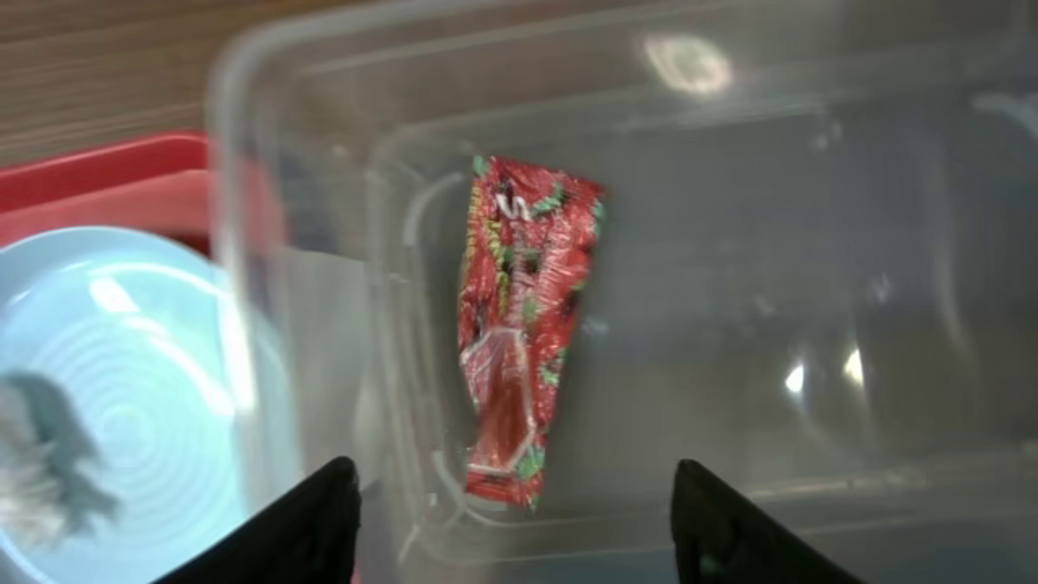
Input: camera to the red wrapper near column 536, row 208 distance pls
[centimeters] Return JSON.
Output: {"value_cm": 19.9}
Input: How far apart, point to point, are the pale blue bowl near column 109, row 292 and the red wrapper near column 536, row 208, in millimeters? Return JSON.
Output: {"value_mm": 196}
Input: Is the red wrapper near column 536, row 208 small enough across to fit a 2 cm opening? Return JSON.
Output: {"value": false}
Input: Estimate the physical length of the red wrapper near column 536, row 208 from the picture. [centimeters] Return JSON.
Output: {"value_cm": 13.2}
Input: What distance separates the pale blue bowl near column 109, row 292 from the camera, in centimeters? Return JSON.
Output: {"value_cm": 23.4}
